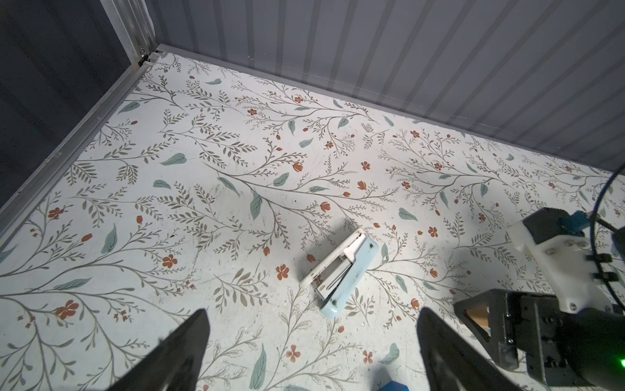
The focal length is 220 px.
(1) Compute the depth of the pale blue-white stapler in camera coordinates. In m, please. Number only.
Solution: 0.253
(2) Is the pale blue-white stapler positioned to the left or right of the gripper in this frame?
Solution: right
